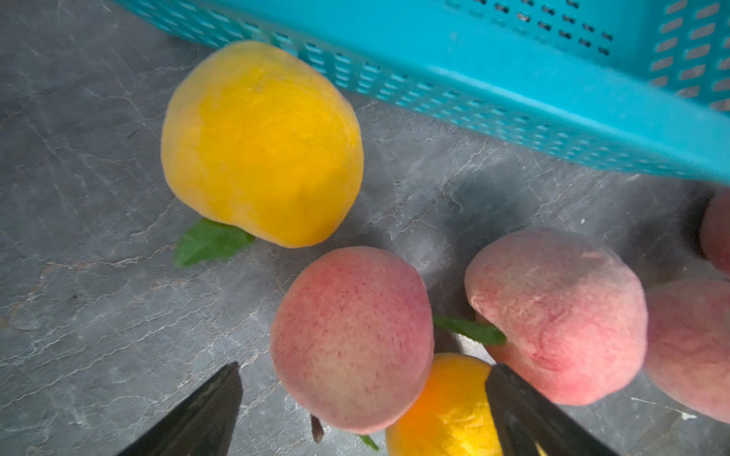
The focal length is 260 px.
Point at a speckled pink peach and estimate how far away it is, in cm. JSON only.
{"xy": [352, 339], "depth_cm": 8.8}
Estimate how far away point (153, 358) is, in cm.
14.5
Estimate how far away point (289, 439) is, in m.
0.160
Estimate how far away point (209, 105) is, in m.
0.079
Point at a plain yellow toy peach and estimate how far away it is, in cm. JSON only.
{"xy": [261, 141], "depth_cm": 8.0}
